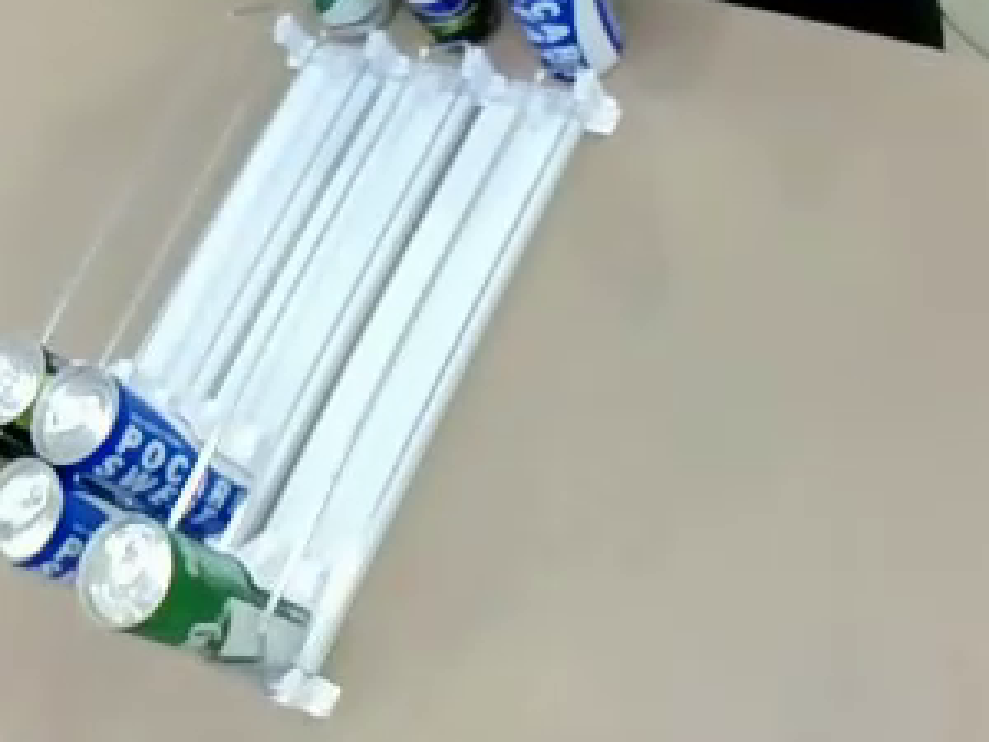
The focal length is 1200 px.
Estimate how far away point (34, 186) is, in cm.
82.6
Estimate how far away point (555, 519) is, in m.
0.605
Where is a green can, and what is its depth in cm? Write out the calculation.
Pixel: (153, 578)
Edges: (177, 645), (209, 548)
Size in pixels = sqrt((209 - 177)^2 + (645 - 548)^2) = 102 px
Real size ≈ 4.7 cm
Distance from the camera = focal length * real size / size in pixels = 1200 * 4.7 / 102 = 55.3 cm
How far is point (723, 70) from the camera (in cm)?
66.1
